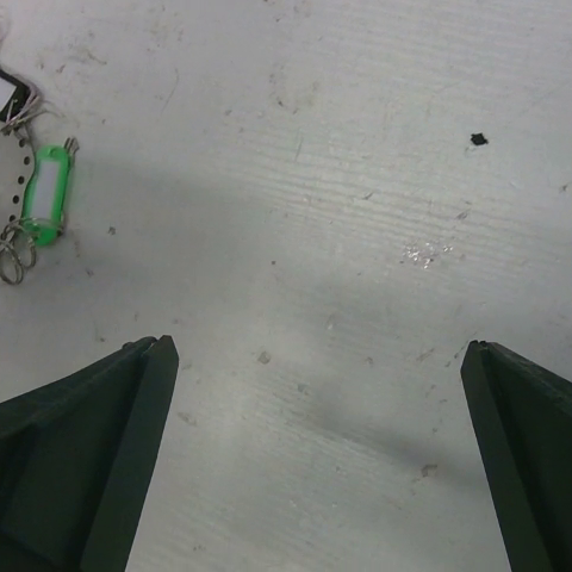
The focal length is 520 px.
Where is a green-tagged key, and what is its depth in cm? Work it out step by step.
Location: (53, 161)
Edge pixels: (37, 244), (56, 146)
Apparent size = sqrt((56 - 37)^2 + (244 - 146)^2) = 100 px
Real size: about 4.8 cm
Depth = focal length * real size / apparent size = 520 * 4.8 / 100 = 25.0 cm
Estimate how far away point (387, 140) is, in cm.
20.2
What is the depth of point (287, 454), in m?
0.209
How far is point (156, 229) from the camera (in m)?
0.230
